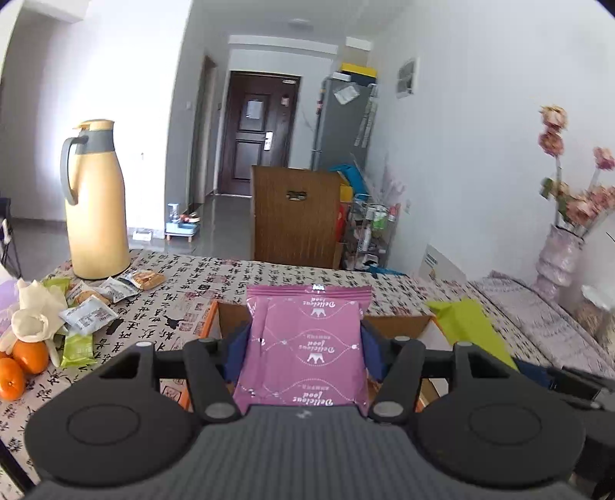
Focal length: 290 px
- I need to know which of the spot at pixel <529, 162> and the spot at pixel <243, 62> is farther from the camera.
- The farther one is the spot at pixel <243, 62>.
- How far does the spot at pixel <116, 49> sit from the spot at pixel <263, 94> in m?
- 2.68 m or so.
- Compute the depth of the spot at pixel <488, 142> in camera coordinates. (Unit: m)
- The camera is 1.07 m from the spot at pixel <488, 142>.
